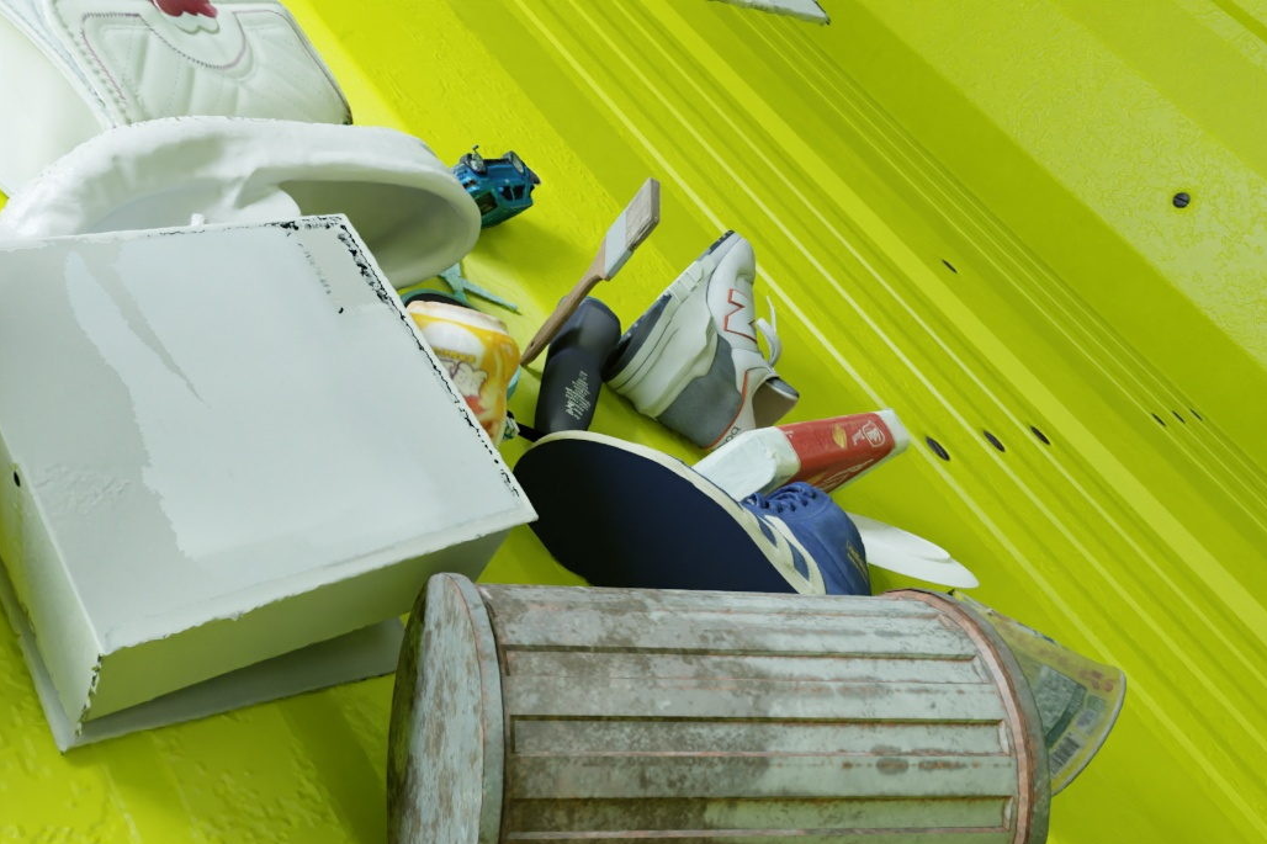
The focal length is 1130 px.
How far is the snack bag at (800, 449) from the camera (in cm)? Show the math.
Opposite edges: (693, 468), (909, 435)
Physical span across the view ~ 14.6 cm
Span in pixels = sqrt((909 - 693)**2 + (468 - 435)**2) = 219 px
Distance = focal length * physical span / span in pixels = 1130 * 14.6 / 219 = 75.3 cm
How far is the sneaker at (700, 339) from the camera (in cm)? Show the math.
Opposite edges: (752, 247), (609, 389)
Physical span across the view ~ 14.6 cm
Span in pixels = sqrt((752 - 609)**2 + (389 - 247)**2) = 202 px
Distance = focal length * physical span / span in pixels = 1130 * 14.6 / 202 = 81.7 cm
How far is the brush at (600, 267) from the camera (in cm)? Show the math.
Opposite edges: (659, 190), (522, 366)
Physical span across the view ~ 13.2 cm
Span in pixels = sqrt((659 - 522)**2 + (366 - 190)**2) = 223 px
Distance = focal length * physical span / span in pixels = 1130 * 13.2 / 223 = 66.9 cm
